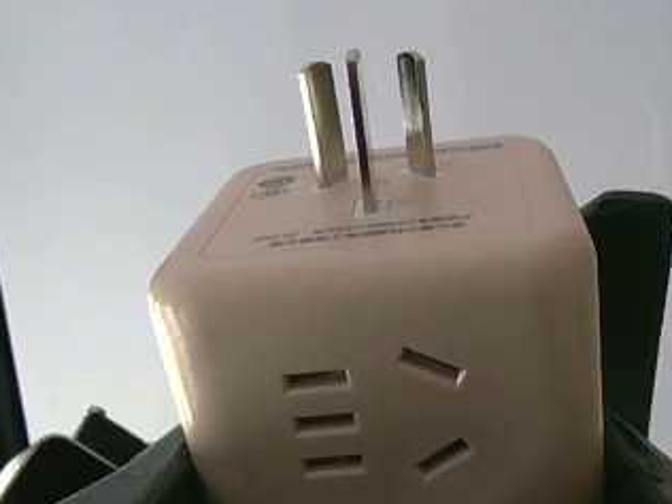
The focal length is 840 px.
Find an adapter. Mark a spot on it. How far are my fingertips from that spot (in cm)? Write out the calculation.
Where the fingertips would meet: pixel (414, 422), depth ≈ 14.9 cm
Adapter: pixel (381, 349), depth ≈ 9.8 cm
Forward = object depth - fingertip depth = 9.8 - 14.9 = -5.1 cm
Right of the fingertips ≈ -0.3 cm
Down from the fingertips ≈ -1.5 cm
Distance = sqrt(forward^2 + right^2 + down^2) = sqrt((-5.1)^2 + (-0.3)^2 + (-1.5)^2) = 5.3 cm
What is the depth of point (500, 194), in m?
0.109
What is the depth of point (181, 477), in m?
0.110
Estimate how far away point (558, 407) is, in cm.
10.1
